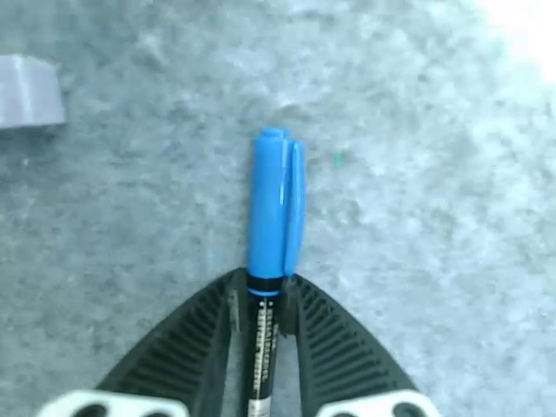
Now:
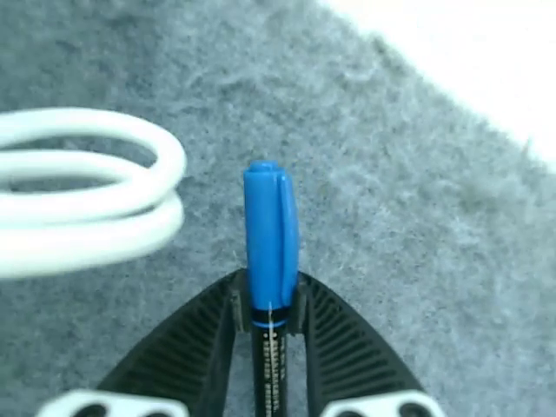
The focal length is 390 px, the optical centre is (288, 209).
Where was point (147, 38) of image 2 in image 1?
out of view
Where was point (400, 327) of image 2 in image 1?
[512, 324]
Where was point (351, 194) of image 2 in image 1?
[486, 156]
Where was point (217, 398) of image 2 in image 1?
on the gripper
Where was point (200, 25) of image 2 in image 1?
out of view
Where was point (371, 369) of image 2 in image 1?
on the gripper
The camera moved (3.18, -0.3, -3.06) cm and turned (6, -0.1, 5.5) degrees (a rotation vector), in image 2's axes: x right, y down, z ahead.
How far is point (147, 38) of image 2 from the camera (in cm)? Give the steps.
In image 1: out of view, so can't triangulate
Depth by eye ≈ 13.4 cm
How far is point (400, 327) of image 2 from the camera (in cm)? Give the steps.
In image 1: (512, 324)
Lens distortion: small
With the camera's turn undone = (512, 324) rotated by (-6, 0.1, -5.5) degrees = (533, 347)
Shift in x = 533 − 400 = 133 px
Pixels from centre = 533 − 288 = 245 px
Depth = (focal length × move right − pixels from centre × move ahead) ÷ shift = (390 × 3.18 − 245 × (-3.06)) ÷ 133 = (1240.2 − (-749.7)) ÷ 133 = 1989.9 ÷ 133 = 15.0 cm
